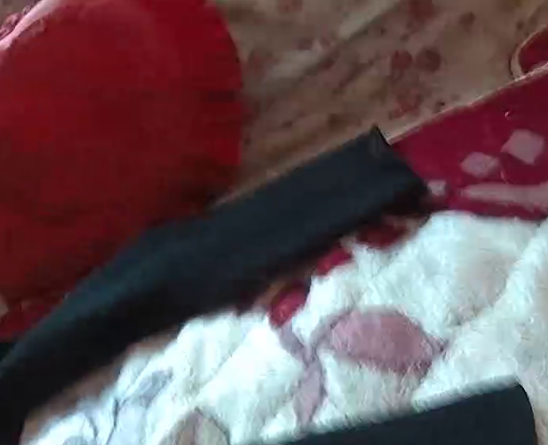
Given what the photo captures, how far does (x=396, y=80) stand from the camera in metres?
0.428

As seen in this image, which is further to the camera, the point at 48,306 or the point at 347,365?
the point at 48,306

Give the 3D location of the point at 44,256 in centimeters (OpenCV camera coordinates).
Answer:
(-23.8, 2.1, 46.9)

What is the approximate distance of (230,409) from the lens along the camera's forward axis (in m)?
0.204

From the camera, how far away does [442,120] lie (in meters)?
0.304

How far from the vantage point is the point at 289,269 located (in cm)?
25.3

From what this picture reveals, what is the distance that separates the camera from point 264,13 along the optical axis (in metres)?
0.449

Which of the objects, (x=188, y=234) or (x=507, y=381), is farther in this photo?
(x=188, y=234)

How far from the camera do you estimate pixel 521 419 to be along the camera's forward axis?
0.130m

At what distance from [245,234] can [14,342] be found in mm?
213

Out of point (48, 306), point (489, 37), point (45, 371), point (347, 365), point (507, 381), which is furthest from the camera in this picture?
point (48, 306)

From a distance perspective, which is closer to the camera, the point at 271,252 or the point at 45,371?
the point at 271,252

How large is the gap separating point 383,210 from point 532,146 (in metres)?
0.088

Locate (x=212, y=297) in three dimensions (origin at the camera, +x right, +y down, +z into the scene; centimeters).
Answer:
(-3.4, 4.0, 26.4)

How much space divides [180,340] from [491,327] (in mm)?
162

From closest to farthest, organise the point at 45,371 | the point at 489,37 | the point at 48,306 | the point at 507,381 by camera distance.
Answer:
1. the point at 507,381
2. the point at 45,371
3. the point at 489,37
4. the point at 48,306

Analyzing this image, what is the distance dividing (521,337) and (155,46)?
372mm

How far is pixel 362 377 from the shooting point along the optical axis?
7.03 inches

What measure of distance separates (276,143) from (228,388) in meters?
0.298

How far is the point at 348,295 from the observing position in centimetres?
21.7

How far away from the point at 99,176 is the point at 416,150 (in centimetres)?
28.3

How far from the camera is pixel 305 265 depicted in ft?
0.819

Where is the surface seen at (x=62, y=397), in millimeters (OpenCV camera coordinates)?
(-146, 105, 291)
